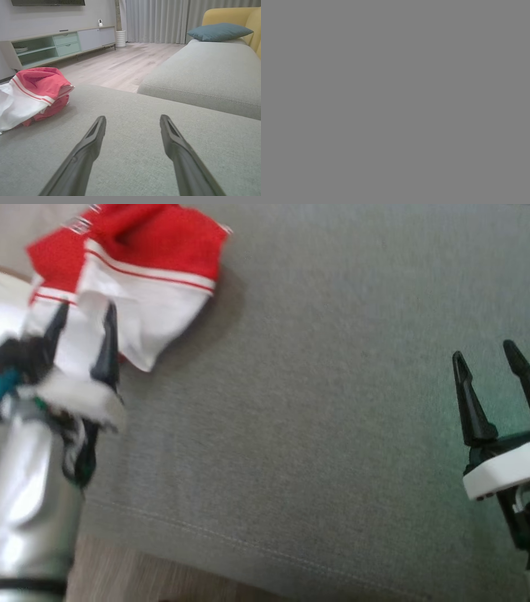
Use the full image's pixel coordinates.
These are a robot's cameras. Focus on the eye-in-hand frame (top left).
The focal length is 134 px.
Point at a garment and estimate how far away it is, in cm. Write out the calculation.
Pixel: (30, 95)
Opposite edges: (12, 77), (31, 122)
Apparent size = √((31 − 12)² + (122 − 77)²) = 49 px
True size ≈ 12.4 cm
Depth = focal length × true size ÷ apparent size = 134 × 12.4 ÷ 49 = 33.9 cm
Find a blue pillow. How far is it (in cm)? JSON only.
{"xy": [217, 31], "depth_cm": 128.8}
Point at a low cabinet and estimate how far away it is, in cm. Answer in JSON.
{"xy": [57, 45], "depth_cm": 198.7}
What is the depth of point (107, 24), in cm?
310.8
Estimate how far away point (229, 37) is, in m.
1.272
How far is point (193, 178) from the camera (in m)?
0.061
